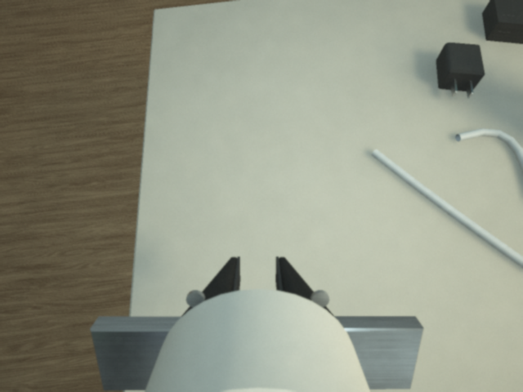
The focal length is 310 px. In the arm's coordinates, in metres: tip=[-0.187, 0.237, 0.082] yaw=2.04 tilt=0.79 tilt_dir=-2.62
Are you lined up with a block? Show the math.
Block: at (503, 21)
Spot straight below the gripper: (264, 294)
Error right in the picture ~ 0.225 m
Error up in the picture ~ 0.241 m
Picture right, in the arm's axes = (cos(yaw), sin(yaw)) = (cos(2.04), sin(2.04)) = (-0.452, 0.892)
Picture up, in the arm's axes = (-sin(yaw), cos(yaw)) = (-0.892, -0.452)
Move = error right * picture right + error up * picture up = 0.225 * (-0.452, 0.892) + 0.241 * (-0.892, -0.452) = (-0.317, 0.092) m
New position = tip + move = (-0.187, 0.237) + (-0.317, 0.092) = (-0.504, 0.329) m
Length of the move = sqrt((-0.317)**2 + 0.092**2) = 0.330 m
Lined up (within 0.02 m)? 0.330 >= 0.02, so no
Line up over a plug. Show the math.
Plug: at (459, 68)
Spot straight below the gripper: (264, 294)
Error right in the picture ~ 0.167 m
Error up in the picture ~ 0.180 m
Picture right, in the arm's axes = (cos(yaw), sin(yaw)) = (cos(2.04), sin(2.04)) = (-0.452, 0.892)
Picture up, in the arm's axes = (-sin(yaw), cos(yaw)) = (-0.892, -0.452)
Move = error right * picture right + error up * picture up = 0.167 * (-0.452, 0.892) + 0.180 * (-0.892, -0.452) = (-0.236, 0.068) m
New position = tip + move = (-0.187, 0.237) + (-0.236, 0.068) = (-0.423, 0.305) m
Length of the move = sqrt((-0.236)**2 + 0.068**2) = 0.246 m
Lined up before moving (within 0.02 m)? 0.246 >= 0.02, so no
